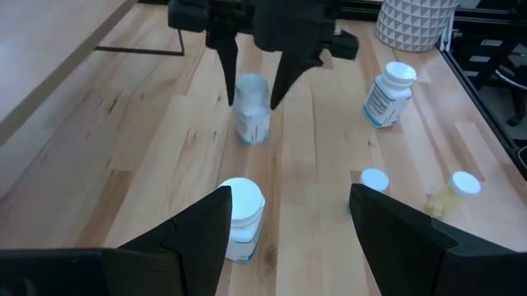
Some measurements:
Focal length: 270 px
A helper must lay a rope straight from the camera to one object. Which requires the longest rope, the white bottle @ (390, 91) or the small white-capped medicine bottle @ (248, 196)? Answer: the white bottle
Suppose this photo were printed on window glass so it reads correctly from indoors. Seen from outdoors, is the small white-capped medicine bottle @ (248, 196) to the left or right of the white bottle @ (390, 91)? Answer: right
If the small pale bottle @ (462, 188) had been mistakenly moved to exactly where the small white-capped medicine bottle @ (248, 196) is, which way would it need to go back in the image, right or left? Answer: right
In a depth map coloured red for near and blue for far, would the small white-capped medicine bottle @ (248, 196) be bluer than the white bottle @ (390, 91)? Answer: no
